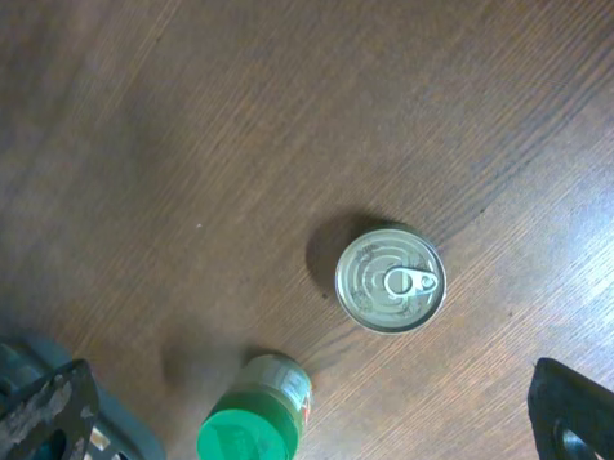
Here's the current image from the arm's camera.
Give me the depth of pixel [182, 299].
Approximately 36.5 cm.

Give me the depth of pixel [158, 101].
Approximately 33.9 cm.

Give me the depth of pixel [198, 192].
Approximately 34.4 cm.

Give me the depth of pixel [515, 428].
Approximately 32.0 cm.

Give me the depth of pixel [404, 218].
Approximately 31.1 cm.

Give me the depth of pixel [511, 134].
Approximately 28.5 cm.

